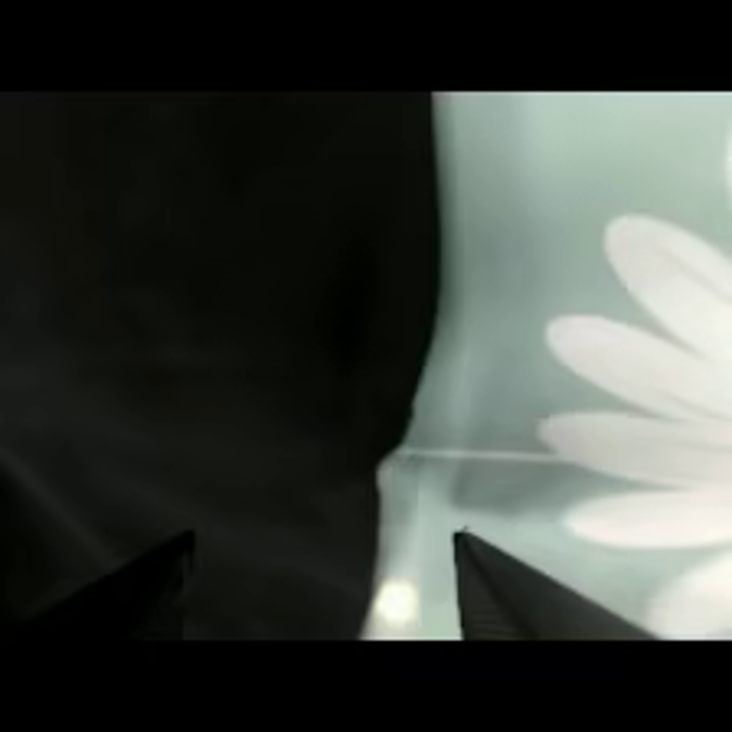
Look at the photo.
<question>Which object lies further away from the lens, pixel 410,504 or pixel 638,416?</question>
<answer>Pixel 410,504.</answer>
<question>What distance is there between pixel 472,504 and pixel 495,423? Give it in cm.</question>
<answer>~2.8 cm.</answer>
<question>How far is pixel 573,132 away from pixel 282,279? Give it in cm.</question>
<answer>~6.7 cm.</answer>
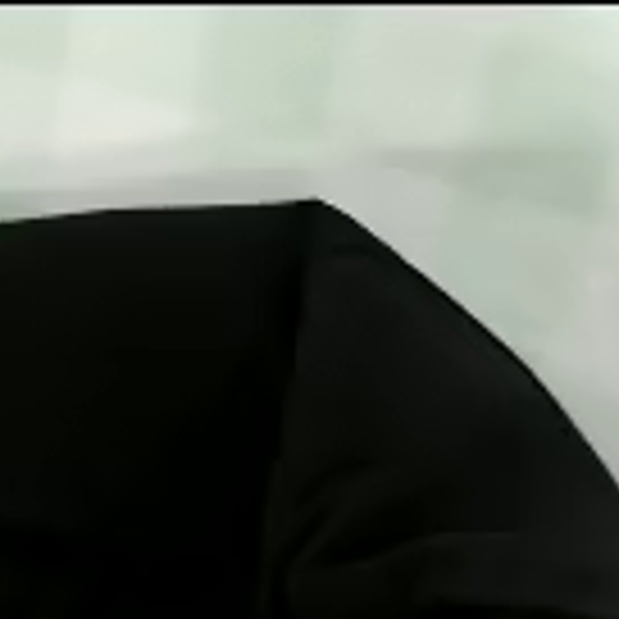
<question>What distance is there between pixel 2,407 and pixel 52,316? Give it in cm.</question>
<answer>~3.2 cm.</answer>
<question>How far is pixel 20,211 away from pixel 75,525? Give it in cm.</question>
<answer>~9.9 cm.</answer>
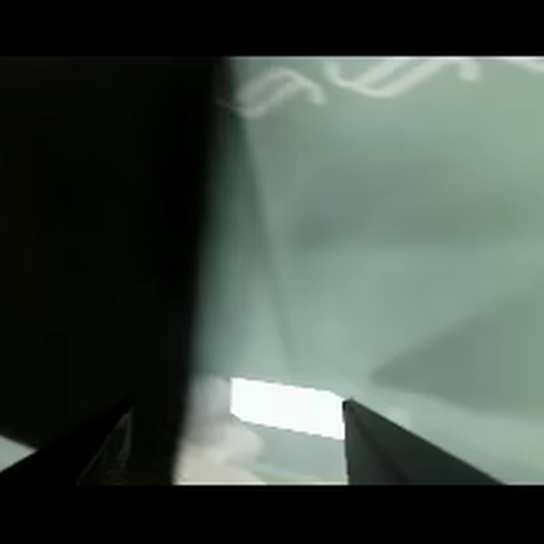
<question>What distance is there between pixel 305,369 and pixel 443,197? Give it in cm.</question>
<answer>~7.3 cm.</answer>
<question>How far is pixel 432,340 away from pixel 24,203? Give it in cm.</question>
<answer>~15.9 cm.</answer>
